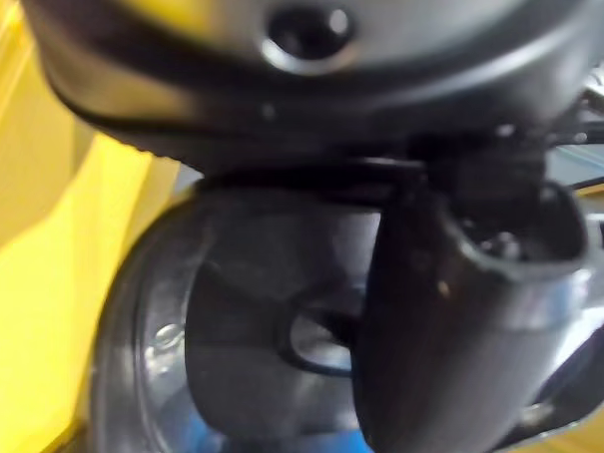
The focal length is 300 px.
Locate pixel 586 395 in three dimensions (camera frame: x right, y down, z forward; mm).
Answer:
(127, 75, 122)

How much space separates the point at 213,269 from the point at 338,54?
57mm

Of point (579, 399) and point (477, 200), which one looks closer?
point (477, 200)

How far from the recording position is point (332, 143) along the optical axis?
56mm

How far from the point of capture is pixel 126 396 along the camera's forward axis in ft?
0.234

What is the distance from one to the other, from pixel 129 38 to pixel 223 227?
0.126 feet

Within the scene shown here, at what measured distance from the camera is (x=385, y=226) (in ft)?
0.203

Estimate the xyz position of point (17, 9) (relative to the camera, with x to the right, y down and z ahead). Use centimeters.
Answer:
(-14.8, -11.3, 16.0)

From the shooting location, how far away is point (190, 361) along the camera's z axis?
0.084 metres

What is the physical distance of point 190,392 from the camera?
8.4 centimetres

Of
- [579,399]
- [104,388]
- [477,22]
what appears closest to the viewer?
[477,22]

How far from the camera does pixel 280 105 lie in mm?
51

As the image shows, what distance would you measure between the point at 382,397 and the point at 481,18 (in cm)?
7.5

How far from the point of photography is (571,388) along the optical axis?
121mm

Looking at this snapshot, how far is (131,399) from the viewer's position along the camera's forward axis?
72mm

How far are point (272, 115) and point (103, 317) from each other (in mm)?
60

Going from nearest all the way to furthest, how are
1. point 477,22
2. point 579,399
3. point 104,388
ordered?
1. point 477,22
2. point 104,388
3. point 579,399

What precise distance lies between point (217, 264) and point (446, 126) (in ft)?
0.198

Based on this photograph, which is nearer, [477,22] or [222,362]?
[477,22]

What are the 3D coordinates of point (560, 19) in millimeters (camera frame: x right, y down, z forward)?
(39, -31, 44)

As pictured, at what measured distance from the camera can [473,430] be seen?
5.7 cm

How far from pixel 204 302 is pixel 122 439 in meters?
0.036
